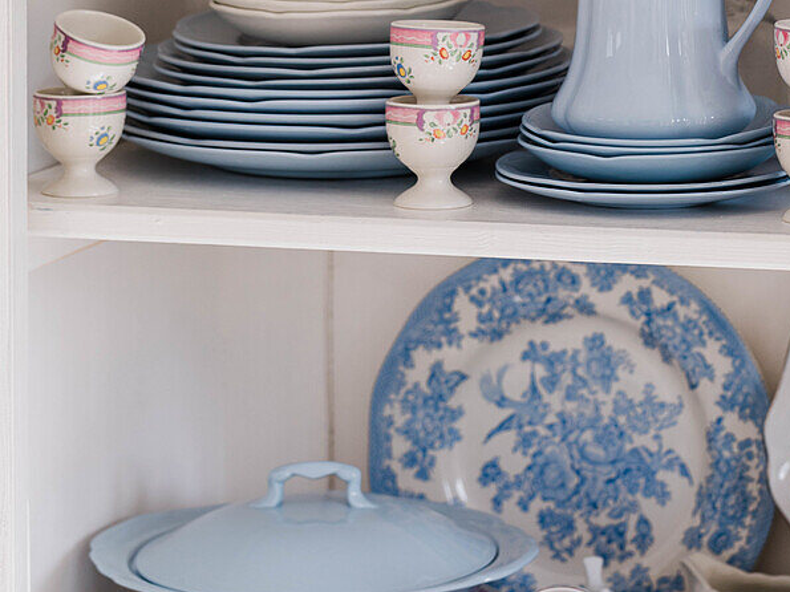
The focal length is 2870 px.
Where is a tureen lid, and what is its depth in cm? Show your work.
Position in the image: (314, 546)
Edges: (134, 554), (491, 539)
Apparent size = sqrt((491 - 134)^2 + (554 - 539)^2) = 357 px
Physical size: about 20.9 cm
Distance from the camera = focal length * physical size / apparent size = 2870 * 20.9 / 357 = 168.0 cm
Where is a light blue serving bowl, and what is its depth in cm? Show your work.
Position in the image: (310, 576)
Edges: (100, 571), (534, 554)
Apparent size = sqrt((534 - 100)^2 + (571 - 554)^2) = 434 px
Physical size: about 25.2 cm
Distance from the camera = focal length * physical size / apparent size = 2870 * 25.2 / 434 = 166.6 cm
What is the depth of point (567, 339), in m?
1.840
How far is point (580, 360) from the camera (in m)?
1.838
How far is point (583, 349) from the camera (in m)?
1.837
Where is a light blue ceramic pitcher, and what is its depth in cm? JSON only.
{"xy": [657, 19], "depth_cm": 156.8}
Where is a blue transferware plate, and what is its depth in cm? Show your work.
Position in the image: (580, 420)
Edges: (396, 341), (770, 505)
Apparent size = sqrt((770 - 396)^2 + (505 - 341)^2) = 408 px
Physical size: about 26.1 cm
Distance from the camera = focal length * physical size / apparent size = 2870 * 26.1 / 408 = 183.6 cm
